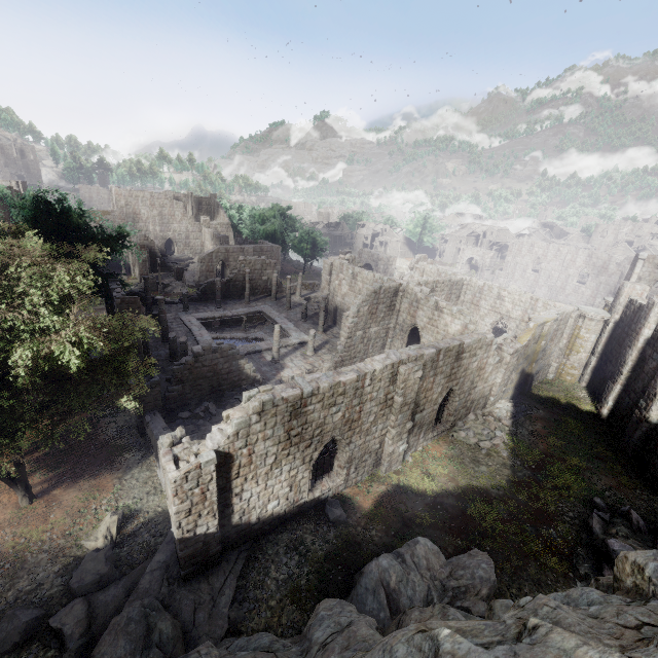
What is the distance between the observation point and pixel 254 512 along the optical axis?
12.6 meters

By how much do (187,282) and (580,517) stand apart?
48.6 metres

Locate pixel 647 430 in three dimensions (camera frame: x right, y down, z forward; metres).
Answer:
(17.56, 5.59, 18.16)

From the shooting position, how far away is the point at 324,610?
331 inches

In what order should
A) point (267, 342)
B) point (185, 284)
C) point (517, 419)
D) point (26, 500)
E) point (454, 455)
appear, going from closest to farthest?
point (26, 500) → point (454, 455) → point (517, 419) → point (267, 342) → point (185, 284)

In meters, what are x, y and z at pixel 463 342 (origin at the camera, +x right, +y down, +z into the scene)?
(7.07, 0.73, 17.33)

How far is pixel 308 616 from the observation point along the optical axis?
36.0ft

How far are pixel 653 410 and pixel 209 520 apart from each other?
74.4 ft

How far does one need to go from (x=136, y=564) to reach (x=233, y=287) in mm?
31246

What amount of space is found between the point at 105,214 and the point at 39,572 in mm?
58095

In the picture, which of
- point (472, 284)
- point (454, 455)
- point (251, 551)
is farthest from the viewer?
point (472, 284)

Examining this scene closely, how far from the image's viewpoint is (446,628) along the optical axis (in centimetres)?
453

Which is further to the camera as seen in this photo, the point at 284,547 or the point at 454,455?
the point at 454,455

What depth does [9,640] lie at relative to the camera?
9938mm

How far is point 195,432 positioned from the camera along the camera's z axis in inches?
734

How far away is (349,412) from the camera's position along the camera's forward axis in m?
13.7

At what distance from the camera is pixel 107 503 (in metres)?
14.6

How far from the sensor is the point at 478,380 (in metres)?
20.1

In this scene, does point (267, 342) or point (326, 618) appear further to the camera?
point (267, 342)

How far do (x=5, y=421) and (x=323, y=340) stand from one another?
23264 mm

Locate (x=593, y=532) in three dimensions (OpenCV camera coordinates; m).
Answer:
(11.29, 8.66, 14.03)

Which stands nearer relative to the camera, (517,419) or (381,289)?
(517,419)

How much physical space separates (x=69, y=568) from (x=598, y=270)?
238ft
